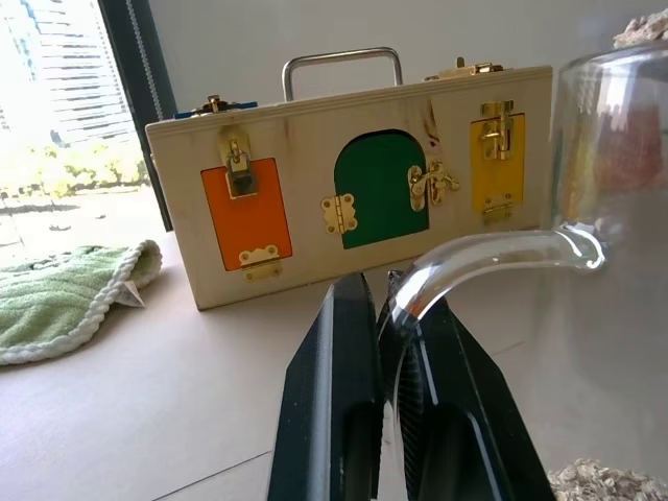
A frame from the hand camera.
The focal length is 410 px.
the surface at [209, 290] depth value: 0.28 meters
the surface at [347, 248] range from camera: 0.30 meters
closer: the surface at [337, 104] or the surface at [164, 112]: the surface at [337, 104]
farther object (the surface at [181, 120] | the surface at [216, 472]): the surface at [181, 120]
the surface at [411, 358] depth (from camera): 0.07 meters
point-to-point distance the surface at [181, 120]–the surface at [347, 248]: 0.14 meters
